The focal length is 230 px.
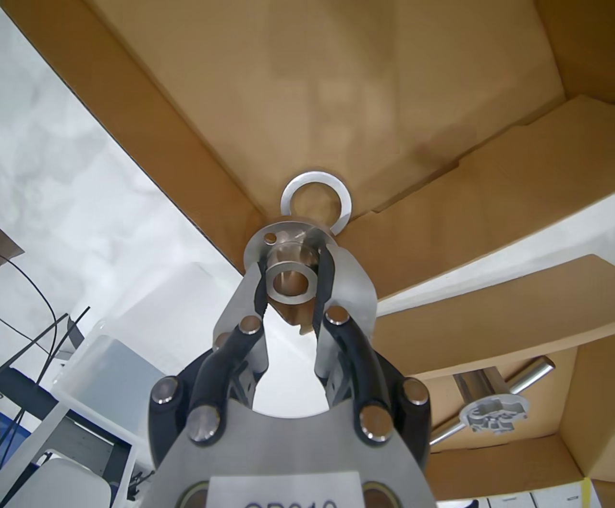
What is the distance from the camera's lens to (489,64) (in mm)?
124

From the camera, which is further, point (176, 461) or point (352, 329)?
point (352, 329)

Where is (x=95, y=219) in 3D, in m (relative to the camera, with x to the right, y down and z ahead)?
(-0.201, -0.033, 0.216)

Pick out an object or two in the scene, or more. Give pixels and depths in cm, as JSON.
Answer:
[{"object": "steel rod", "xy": [529, 374], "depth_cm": 22.7}, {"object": "flanged bushing", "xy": [290, 280], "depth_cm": 13.6}, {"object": "flat washer", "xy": [313, 179], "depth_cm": 17.2}]

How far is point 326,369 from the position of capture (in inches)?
3.70

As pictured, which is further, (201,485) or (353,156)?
(353,156)

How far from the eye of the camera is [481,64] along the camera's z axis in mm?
125

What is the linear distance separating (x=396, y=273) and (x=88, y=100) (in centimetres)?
19.9

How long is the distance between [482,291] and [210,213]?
0.732 ft

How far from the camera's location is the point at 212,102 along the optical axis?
0.157m

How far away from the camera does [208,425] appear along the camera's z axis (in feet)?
0.180

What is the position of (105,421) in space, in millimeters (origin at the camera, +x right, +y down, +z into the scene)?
(-204, 176, 225)

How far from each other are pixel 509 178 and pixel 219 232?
175 mm

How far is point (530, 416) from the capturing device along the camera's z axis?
267 millimetres

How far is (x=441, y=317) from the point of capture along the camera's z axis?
190 mm

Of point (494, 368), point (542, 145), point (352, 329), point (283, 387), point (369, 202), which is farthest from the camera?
point (283, 387)

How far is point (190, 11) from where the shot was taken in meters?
0.131

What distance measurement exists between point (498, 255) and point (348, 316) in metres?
0.176
